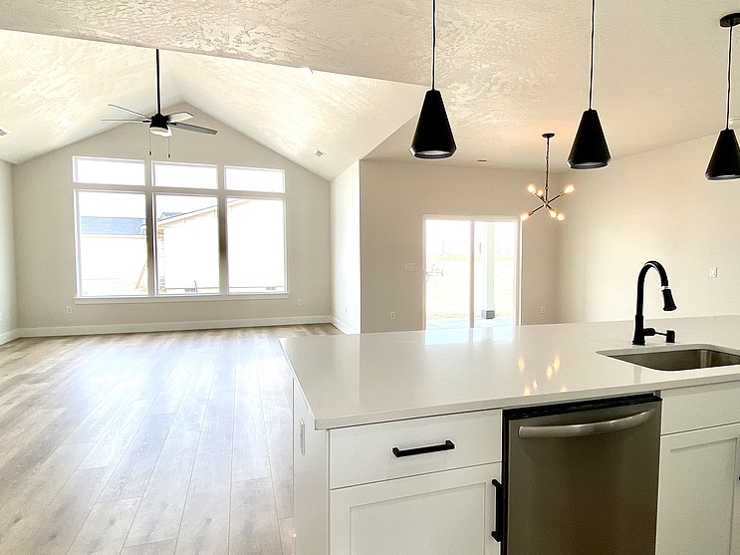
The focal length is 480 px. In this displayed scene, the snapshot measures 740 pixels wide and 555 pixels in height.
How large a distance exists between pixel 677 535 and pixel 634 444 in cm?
45

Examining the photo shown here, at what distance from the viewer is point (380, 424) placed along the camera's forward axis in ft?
4.20

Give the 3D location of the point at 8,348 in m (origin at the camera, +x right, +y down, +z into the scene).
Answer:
(-4.94, 0.99, 7.19)

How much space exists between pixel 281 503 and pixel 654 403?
195 centimetres

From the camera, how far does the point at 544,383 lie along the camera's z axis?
4.97ft

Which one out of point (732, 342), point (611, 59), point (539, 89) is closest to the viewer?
point (732, 342)

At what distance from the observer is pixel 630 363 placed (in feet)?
6.27

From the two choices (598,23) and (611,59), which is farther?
(611,59)

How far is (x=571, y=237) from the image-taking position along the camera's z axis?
283 inches

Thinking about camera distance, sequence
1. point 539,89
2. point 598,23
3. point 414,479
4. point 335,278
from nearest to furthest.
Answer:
point 414,479 → point 598,23 → point 539,89 → point 335,278

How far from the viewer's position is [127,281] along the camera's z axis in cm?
851

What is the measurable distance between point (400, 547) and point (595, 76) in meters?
3.34

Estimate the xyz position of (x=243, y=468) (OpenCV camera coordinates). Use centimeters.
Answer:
(-76, 118, 304)

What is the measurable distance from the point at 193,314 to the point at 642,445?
26.5 ft

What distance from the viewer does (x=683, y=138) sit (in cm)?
501

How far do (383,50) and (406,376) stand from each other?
2.28m

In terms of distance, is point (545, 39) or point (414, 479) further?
point (545, 39)

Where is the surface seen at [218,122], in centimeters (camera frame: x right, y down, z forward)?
(-259, -271, 881)

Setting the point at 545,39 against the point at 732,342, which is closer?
the point at 732,342

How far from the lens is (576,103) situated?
403 centimetres

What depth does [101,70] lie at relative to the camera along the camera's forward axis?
6038 millimetres

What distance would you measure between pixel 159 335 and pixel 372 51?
6472mm

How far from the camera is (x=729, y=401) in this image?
1.61m
